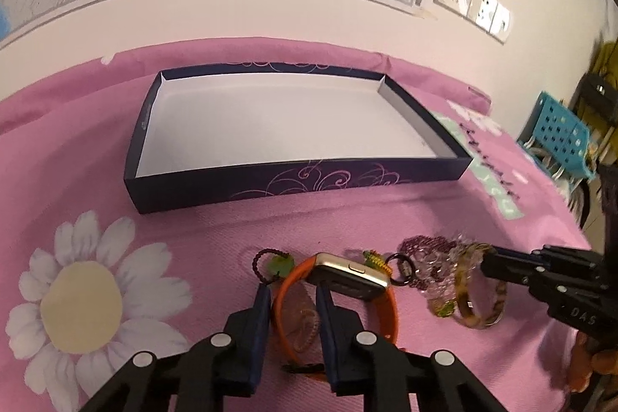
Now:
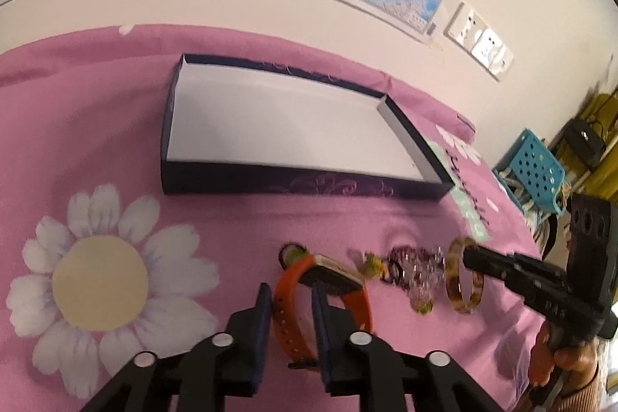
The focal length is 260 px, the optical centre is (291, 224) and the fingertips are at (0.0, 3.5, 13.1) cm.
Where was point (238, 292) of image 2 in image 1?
[211, 309]
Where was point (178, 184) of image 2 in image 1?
[150, 201]
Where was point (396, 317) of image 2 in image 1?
[413, 323]
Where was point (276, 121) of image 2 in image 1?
[260, 120]
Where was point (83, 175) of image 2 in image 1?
[67, 205]
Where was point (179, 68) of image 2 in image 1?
[157, 85]
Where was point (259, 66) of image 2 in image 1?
[241, 68]
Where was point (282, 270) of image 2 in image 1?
[259, 279]
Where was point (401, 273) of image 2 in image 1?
[414, 270]
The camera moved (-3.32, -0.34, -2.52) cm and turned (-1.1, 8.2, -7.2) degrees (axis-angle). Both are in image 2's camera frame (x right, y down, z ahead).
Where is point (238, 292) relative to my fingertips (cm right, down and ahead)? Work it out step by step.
Same point in image 1: (211, 309)
Lens distortion: small
Corrected for the turn = (211, 309) rotated by (1.1, -8.2, 7.2) degrees = (158, 295)
Parallax in x = 158 - 238 = -80 px
Pixels from centre = 158 - 291 = -133 px
Depth = (focal length * move right - pixels from centre * move ahead) / parallax = (260 * (-3.32) - (-133) * (-2.52)) / (-80) = (-863.2 - 335.16) / (-80) = -1198.36 / (-80) = 15.0 cm
Right of the camera ≈ -3.2 cm
Down from the camera ≈ 4.1 cm
Offset = (right, down, depth) - fingertips = (-3.2, 4.1, 15.0) - (0.0, 3.5, 13.1) = (-3.2, 0.6, 1.9) cm
If I closed now, would that point be between the fingertips? no
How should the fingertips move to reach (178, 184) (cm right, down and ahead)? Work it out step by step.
Same point in image 1: (150, 201)
Lens distortion: too large to triangulate
Depth by eye ≈ 15.5 cm
Right of the camera ≈ -7.3 cm
Down from the camera ≈ -2.6 cm
Offset = (right, down, depth) - fingertips = (-7.3, -2.6, 15.5) - (0.0, 3.5, 13.1) = (-7.3, -6.1, 2.4) cm
If I closed now, would that point be between the fingertips? no
